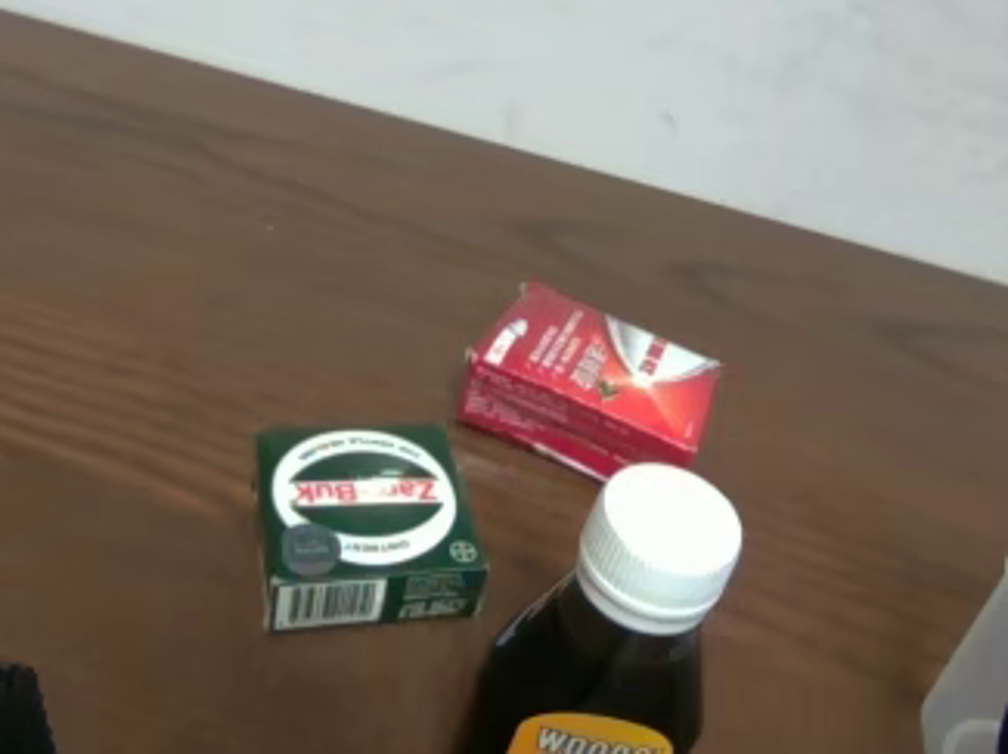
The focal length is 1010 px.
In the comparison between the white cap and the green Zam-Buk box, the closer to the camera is the white cap.
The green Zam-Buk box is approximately 0.060 meters in width.
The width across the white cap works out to 0.029 meters.
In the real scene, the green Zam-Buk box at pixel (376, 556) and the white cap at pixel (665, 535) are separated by 0.117 meters, point to point.
